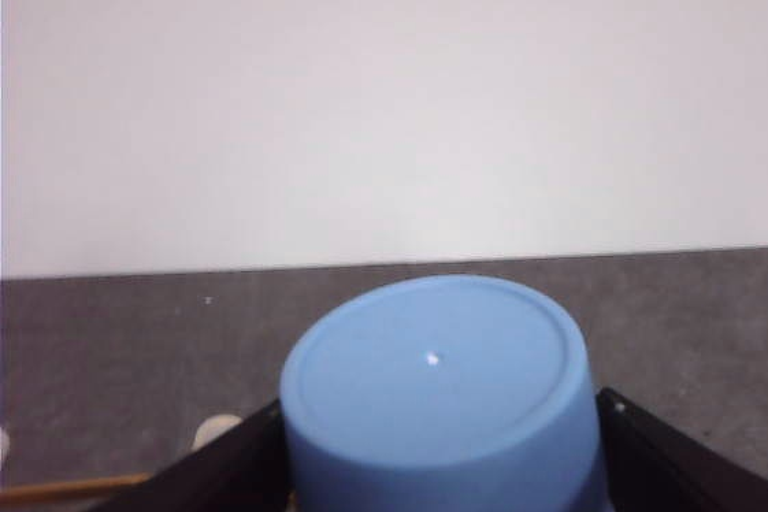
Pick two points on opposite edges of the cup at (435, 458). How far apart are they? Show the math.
Physical size ≈ 5.2 cm
Edges: (295, 480), (598, 433)
Apparent size = √((598 − 295)² + (480 − 433)²) = 307 px
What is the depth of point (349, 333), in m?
0.115
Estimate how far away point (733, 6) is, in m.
0.608
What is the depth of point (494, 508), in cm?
9.3
